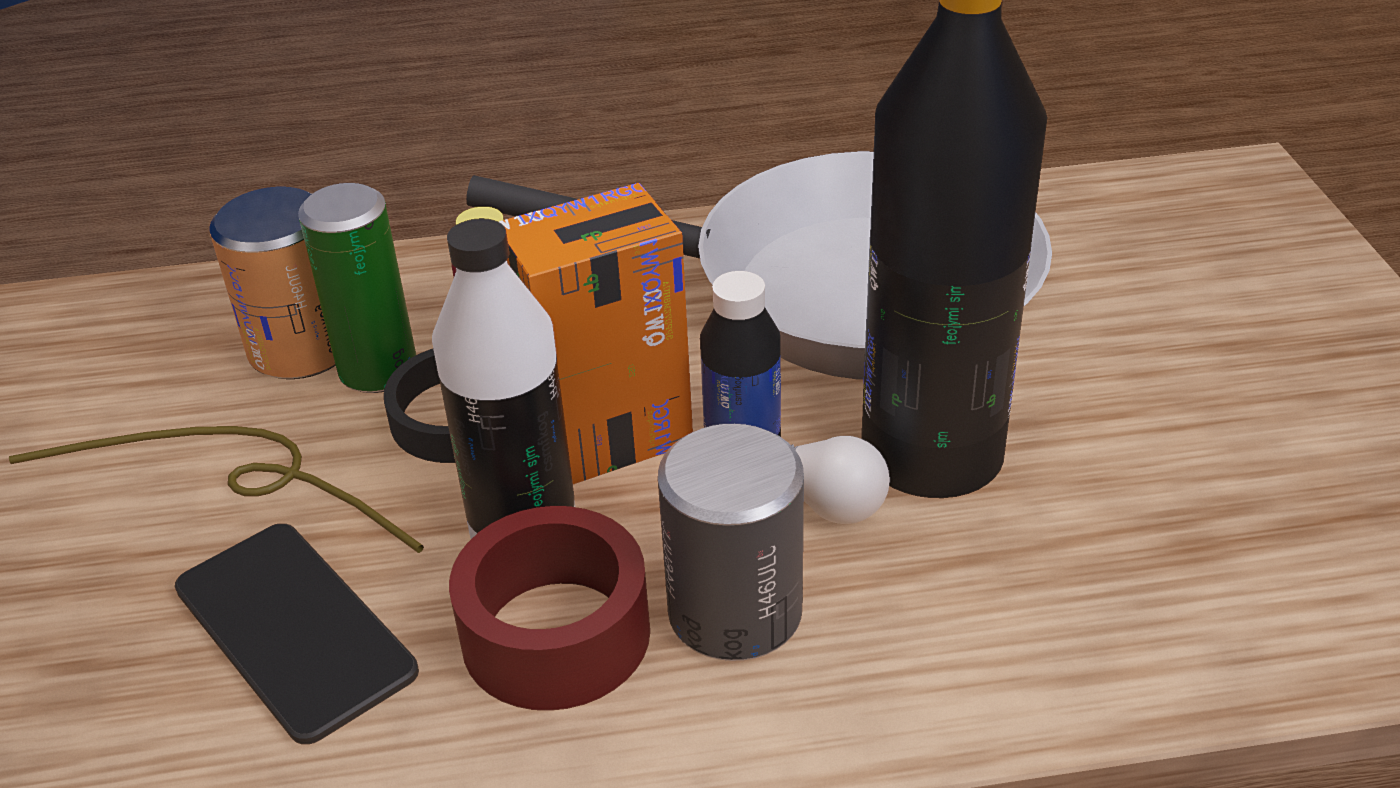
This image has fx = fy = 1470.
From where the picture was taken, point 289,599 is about 0.821 m away.
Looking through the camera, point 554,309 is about 0.813 m away.
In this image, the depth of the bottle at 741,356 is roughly 0.849 m.
